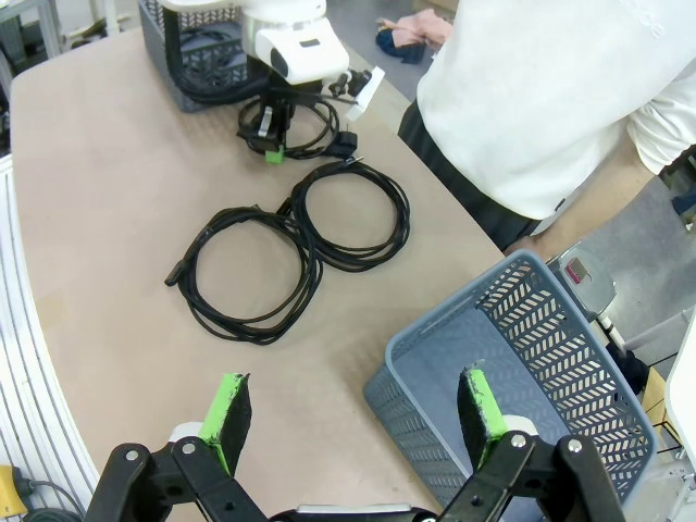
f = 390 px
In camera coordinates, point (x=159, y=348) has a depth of 39.0 cm.
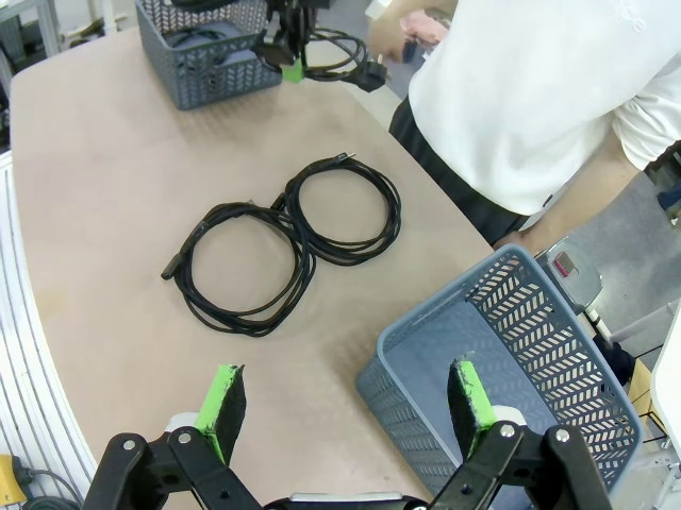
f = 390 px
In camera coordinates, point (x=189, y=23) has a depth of 67.5 cm.
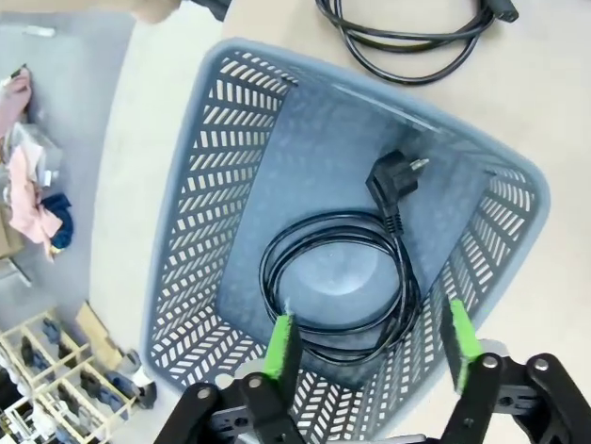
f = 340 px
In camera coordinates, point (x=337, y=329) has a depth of 34.0 cm.
